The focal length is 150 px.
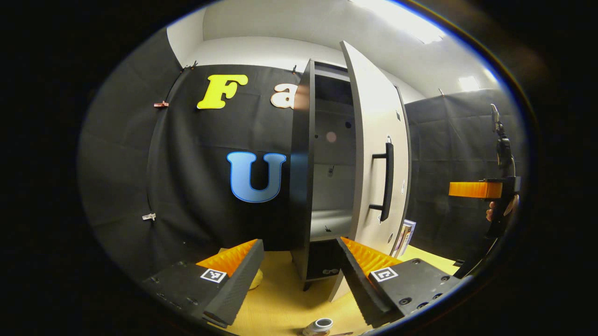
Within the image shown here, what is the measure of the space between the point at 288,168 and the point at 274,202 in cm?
22.2

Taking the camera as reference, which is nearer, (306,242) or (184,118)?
(306,242)

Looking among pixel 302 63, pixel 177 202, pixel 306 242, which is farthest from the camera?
pixel 302 63

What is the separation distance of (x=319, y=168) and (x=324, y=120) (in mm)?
260

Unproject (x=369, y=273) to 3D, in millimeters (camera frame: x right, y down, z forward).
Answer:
(47, 76, 66)

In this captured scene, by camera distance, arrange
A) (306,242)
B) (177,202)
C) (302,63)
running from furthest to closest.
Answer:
(302,63) > (177,202) > (306,242)

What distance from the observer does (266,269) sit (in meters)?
0.525

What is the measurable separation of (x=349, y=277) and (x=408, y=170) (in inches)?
19.02

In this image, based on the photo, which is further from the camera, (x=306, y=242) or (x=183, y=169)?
(x=183, y=169)

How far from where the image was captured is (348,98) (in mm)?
596

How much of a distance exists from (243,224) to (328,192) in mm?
490

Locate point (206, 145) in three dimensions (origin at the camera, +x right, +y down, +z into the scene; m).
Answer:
(-0.484, -0.146, 0.676)

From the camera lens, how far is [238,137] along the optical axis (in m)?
0.731

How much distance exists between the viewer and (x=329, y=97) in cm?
60.6

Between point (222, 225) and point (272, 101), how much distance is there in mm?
854

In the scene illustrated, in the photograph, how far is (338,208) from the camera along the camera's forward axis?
2.245 ft

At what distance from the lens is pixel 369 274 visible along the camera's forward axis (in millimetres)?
66

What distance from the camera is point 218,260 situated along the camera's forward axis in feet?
0.279

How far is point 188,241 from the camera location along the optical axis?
0.609 metres

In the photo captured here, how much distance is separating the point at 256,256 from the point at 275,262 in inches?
24.71

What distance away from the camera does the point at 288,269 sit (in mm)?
537

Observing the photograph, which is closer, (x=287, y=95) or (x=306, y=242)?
(x=306, y=242)

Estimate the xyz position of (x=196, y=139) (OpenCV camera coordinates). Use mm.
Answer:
(-546, -186, 657)
